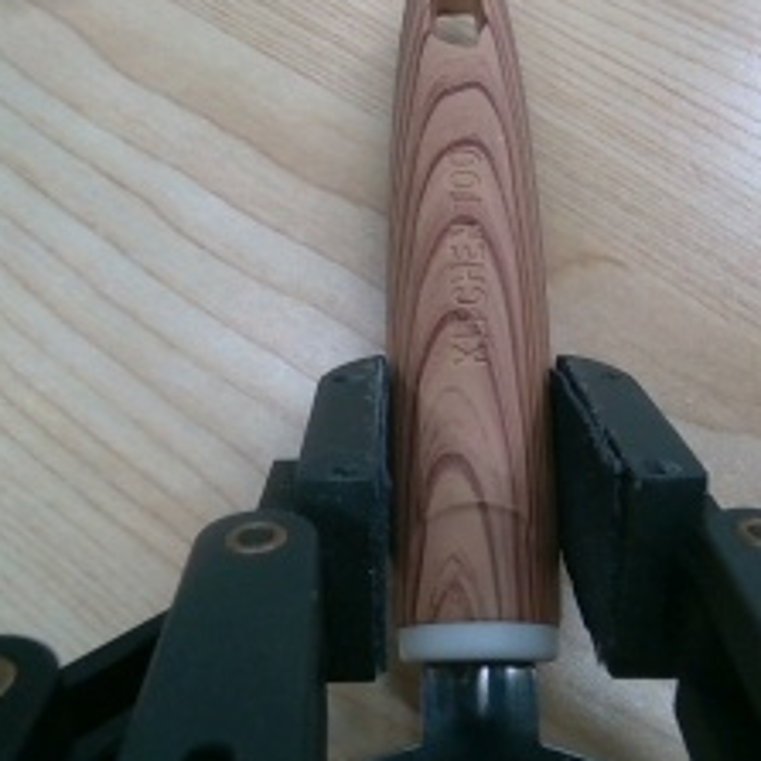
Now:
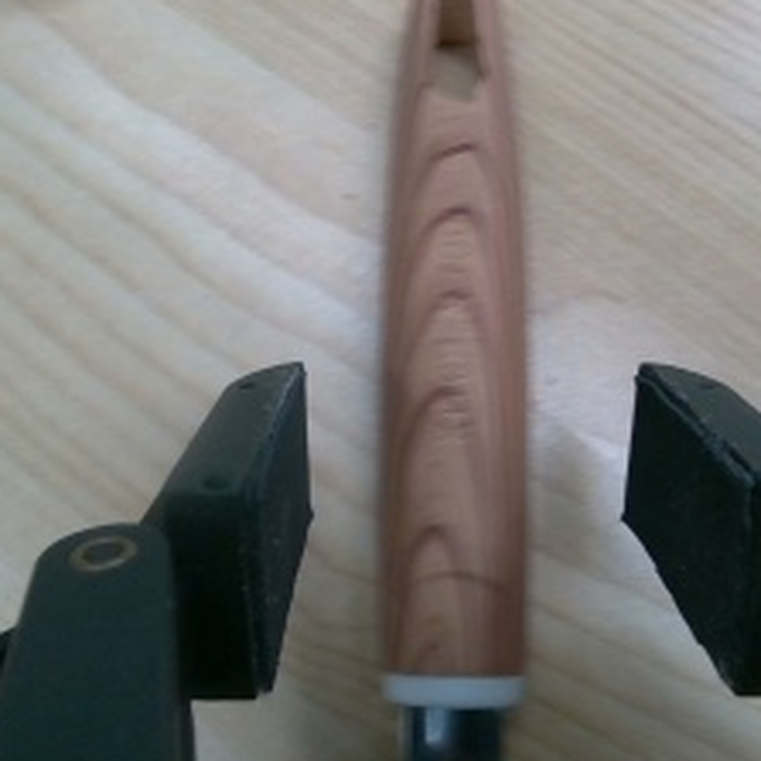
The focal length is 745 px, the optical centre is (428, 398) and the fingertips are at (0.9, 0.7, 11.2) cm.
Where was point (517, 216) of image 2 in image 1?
[528, 154]
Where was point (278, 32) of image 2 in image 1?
[281, 27]
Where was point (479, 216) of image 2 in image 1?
[489, 147]
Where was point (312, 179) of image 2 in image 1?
[311, 153]
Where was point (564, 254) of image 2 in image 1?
[565, 221]
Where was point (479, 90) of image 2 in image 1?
[483, 35]
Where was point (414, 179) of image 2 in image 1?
[418, 118]
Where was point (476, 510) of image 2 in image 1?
[496, 435]
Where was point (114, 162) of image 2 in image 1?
[112, 136]
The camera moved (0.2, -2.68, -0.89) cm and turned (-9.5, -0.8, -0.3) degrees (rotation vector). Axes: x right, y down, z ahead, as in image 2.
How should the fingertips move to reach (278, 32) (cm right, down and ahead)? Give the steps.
Same point in image 1: (281, 27)
Lens distortion: small
Without the rotation = (281, 27) rotated by (9.5, 0.8, 0.3) degrees = (279, -142)
Disparity in y = -142 - 32 = -174 px
Pixels from centre = -142 - 398 = -540 px
Depth = (focal length × move down - pixels from centre × move ahead) / disparity = (745 × (-2.68) - (-540) × (-0.89)) / (-174) = (-1996.6 - 480.6) / (-174) = -2477.2 / (-174) = 14.2 cm
Right of the camera = (x - centre x) × depth / focal length = (278 - 428) × 14.2 / 745 = -2.9 cm
Down from the camera = (y - centre y) × depth / focal length = (32 - 398) × 14.2 / 745 = -7.0 cm
Offset = (right, down, depth) - fingertips = (-2.9, -7.0, 14.2) - (0.9, 0.7, 11.2) = (-3.8, -7.7, 3.0) cm
Is that point where the fingertips would close? no
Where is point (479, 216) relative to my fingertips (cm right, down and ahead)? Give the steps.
Same point in image 1: (489, 147)
Lens distortion: small
Without the rotation = (489, 147) rotated by (9.5, 0.8, 0.3) degrees = (506, 0)
Disparity in y = 0 - 216 = -216 px
Pixels from centre = 0 - 398 = -398 px
Depth = (focal length × move down - pixels from centre × move ahead) / disparity = (745 × (-2.68) - (-398) × (-0.89)) / (-216) = (-1996.6 - 354.22) / (-216) = -2350.82 / (-216) = 10.9 cm
Right of the camera = (x - centre x) × depth / focal length = (479 - 428) × 10.9 / 745 = 0.7 cm
Down from the camera = (y - centre y) × depth / focal length = (216 - 398) × 10.9 / 745 = -2.7 cm
Offset = (right, down, depth) - fingertips = (0.7, -2.7, 10.9) - (0.9, 0.7, 11.2) = (-0.2, -3.4, -0.3) cm
Is that point where the fingertips would close? no
